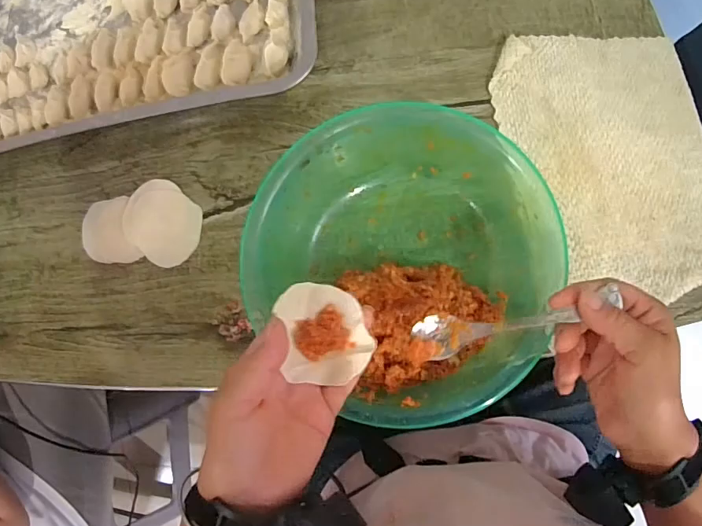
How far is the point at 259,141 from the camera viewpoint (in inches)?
17.18

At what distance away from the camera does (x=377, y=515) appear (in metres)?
0.32

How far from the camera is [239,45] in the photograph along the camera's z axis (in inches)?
16.77

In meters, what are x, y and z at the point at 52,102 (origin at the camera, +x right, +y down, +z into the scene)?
(-0.325, -0.167, 0.431)

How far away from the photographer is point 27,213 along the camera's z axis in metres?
0.45

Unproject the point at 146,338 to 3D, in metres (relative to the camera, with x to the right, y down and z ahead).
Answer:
(-0.193, 0.075, 0.426)

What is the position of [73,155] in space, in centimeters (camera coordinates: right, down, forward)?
(-30.2, -11.2, 45.3)

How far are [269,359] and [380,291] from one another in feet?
0.39

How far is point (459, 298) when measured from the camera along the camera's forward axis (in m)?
0.39

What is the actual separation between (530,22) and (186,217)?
1.285 ft

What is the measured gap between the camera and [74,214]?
1.461ft

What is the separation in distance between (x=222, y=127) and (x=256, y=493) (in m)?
0.33

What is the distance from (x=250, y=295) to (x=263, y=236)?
45 mm

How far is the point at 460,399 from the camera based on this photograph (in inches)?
12.90

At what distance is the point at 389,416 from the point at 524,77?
1.065ft

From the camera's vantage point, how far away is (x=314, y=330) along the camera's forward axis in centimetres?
30.4

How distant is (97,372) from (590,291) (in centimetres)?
43.9

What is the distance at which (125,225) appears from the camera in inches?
16.97
